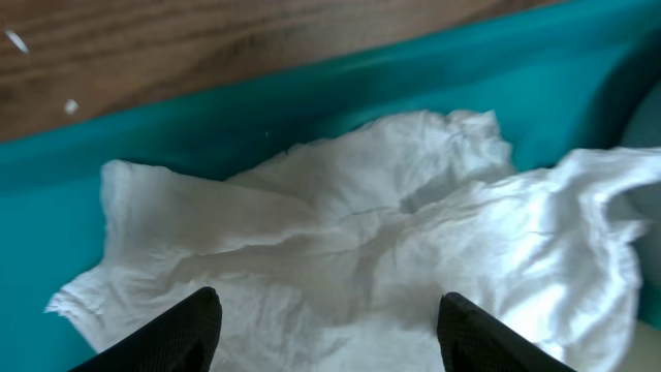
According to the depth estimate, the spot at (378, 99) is 0.11 meters from the camera.
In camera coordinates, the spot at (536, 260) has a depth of 0.12 meters.
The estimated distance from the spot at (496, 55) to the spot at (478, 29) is 0.01 meters.
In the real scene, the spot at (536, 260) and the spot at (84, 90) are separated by 0.16 meters, point to point.
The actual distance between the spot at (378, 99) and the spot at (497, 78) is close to 0.04 meters.
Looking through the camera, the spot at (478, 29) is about 0.10 meters away.
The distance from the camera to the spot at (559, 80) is 0.11 meters.
